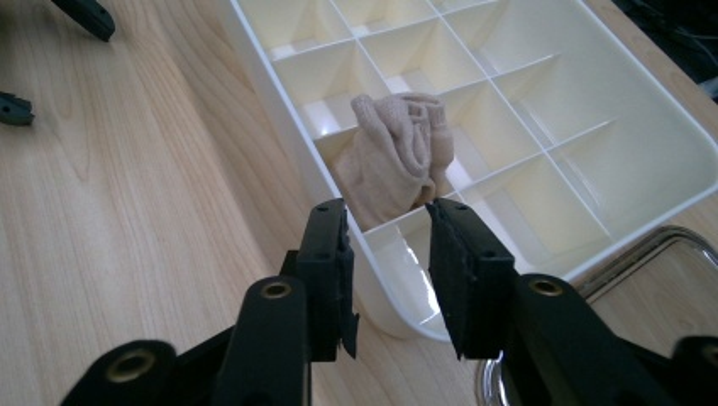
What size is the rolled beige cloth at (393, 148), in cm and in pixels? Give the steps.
Physical size ~ 6.1 cm
Edge pixels: (393, 95), (393, 219)
Size in the image = 219 - 95 = 124 px
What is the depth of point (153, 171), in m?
0.226
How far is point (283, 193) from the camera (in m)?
0.231
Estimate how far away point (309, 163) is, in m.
0.174
